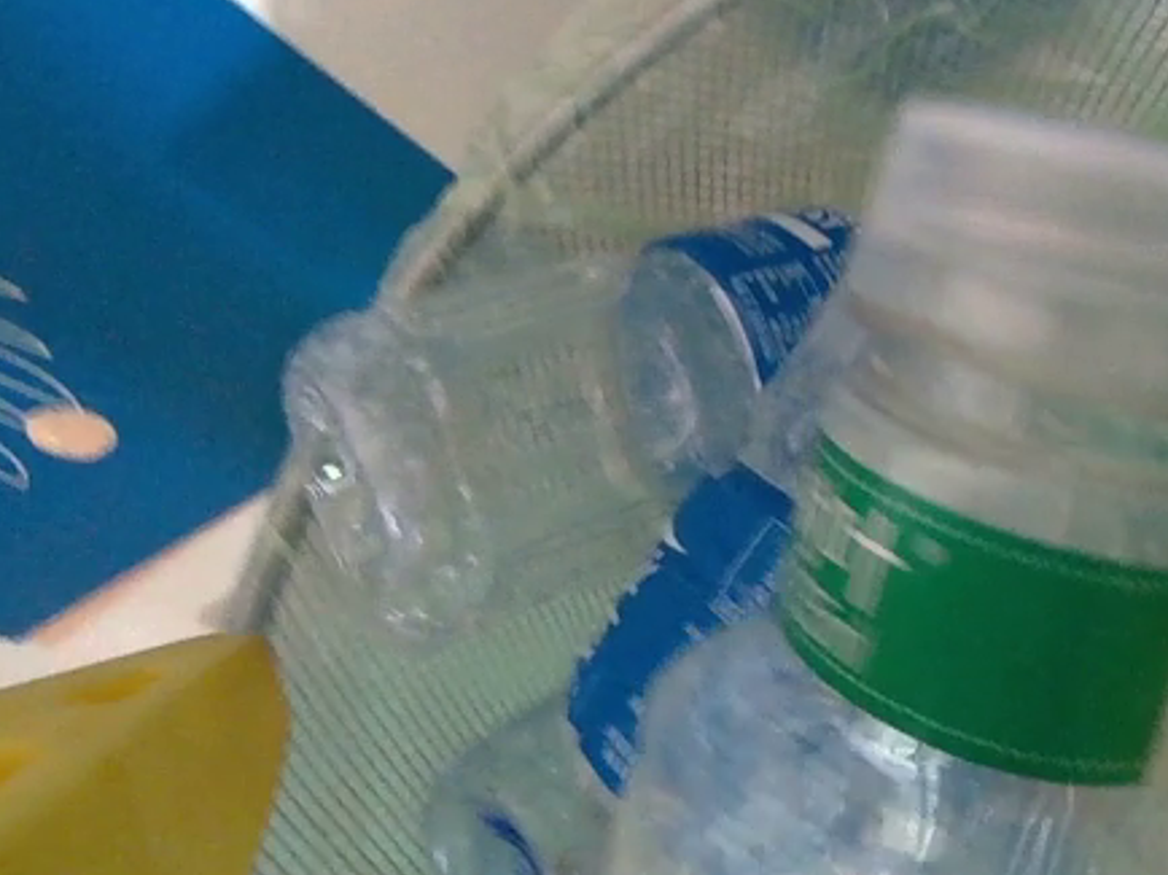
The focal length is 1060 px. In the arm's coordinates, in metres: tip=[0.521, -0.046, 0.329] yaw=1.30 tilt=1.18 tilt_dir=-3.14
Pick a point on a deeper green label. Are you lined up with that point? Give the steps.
Deeper green label: at (1026, 655)
Where the gripper would land, going straight down: (868, 746)
Error right in the picture: about 0.018 m
Error up in the picture: about 0.008 m
Picture right, in the arm's axes = (cos(yaw), sin(yaw)) = (cos(1.30), sin(1.30)) = (0.267, 0.964)
Picture up, in the arm's axes = (-sin(yaw), cos(yaw)) = (-0.964, 0.267)
Move = error right * picture right + error up * picture up = 0.018 * (0.267, 0.964) + 0.008 * (-0.964, 0.267) = (-0.003, 0.019) m
Target = tip + move = (0.521, -0.046) + (-0.003, 0.019) = (0.518, -0.027) m
Length of the move = sqrt((-0.003)^2 + 0.019^2) = 0.019 m
Lined up (within 0.02 m)? 0.019 < 0.02, so yes
